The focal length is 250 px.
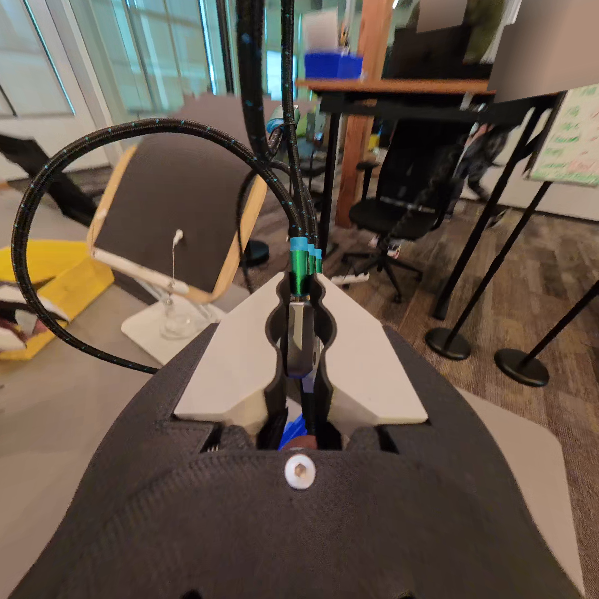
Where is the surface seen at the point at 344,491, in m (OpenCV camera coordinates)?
(0.008, 0.036, 0.047)

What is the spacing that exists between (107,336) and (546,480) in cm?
78.6

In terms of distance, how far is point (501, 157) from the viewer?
3.070m

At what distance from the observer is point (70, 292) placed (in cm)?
54.5

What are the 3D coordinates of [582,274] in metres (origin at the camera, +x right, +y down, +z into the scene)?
(2.474, -0.217, 2.196)

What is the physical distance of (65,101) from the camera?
152.56 inches

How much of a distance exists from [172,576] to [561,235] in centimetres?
413.3

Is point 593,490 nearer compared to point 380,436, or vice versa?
point 380,436

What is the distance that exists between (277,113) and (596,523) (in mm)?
1574

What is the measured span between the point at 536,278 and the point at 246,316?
2.866m

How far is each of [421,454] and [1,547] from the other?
1.606 ft

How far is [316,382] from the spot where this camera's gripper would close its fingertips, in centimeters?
8.3

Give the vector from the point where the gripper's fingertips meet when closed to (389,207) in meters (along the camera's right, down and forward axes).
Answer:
(0.629, -0.627, 1.610)

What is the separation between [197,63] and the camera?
15.965ft

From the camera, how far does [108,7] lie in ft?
12.018

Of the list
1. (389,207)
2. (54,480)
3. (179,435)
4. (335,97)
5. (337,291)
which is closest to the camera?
(179,435)

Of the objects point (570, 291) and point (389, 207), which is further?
point (570, 291)

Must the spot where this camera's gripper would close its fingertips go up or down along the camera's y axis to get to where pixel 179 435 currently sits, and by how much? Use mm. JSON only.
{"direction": "down", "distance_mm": 47}

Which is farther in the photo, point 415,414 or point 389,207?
point 389,207

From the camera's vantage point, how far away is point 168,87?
4633 millimetres

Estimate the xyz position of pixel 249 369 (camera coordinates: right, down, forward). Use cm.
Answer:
(-1.5, 2.1, 7.6)

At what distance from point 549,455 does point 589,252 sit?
3388 mm

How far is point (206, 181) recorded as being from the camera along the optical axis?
0.416 meters

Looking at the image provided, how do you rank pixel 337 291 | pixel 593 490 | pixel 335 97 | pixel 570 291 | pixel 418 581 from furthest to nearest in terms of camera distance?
pixel 570 291 > pixel 335 97 > pixel 593 490 > pixel 337 291 > pixel 418 581

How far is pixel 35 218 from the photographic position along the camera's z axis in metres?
1.122

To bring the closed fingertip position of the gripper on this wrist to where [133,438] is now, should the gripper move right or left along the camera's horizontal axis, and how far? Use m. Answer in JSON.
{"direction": "left", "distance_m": 0.039}

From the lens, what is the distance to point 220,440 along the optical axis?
60 mm
